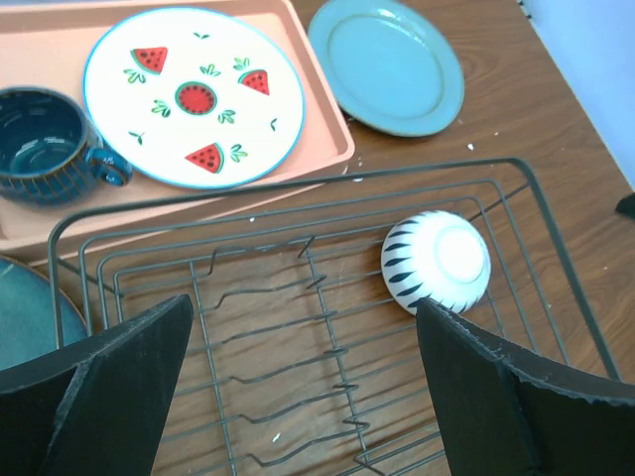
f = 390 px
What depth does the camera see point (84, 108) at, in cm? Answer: Maybe 34.9 cm.
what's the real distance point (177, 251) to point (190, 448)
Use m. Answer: Best guess: 0.167 m.
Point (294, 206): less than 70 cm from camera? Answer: yes
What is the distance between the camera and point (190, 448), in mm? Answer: Roughly 311 mm from the viewpoint.
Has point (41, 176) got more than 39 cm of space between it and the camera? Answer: no
